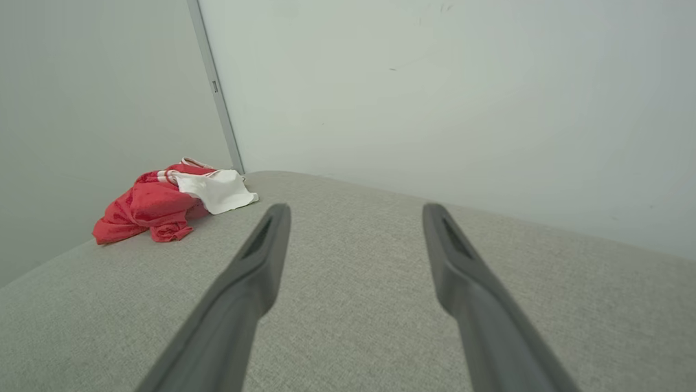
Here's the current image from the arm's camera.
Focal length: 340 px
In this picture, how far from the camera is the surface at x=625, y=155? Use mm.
453
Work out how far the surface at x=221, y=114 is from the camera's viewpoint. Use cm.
103.9
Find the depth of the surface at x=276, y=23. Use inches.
30.6
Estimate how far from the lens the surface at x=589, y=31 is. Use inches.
16.8
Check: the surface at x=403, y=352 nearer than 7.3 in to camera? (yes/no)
No.
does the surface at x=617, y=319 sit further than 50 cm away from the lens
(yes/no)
No.
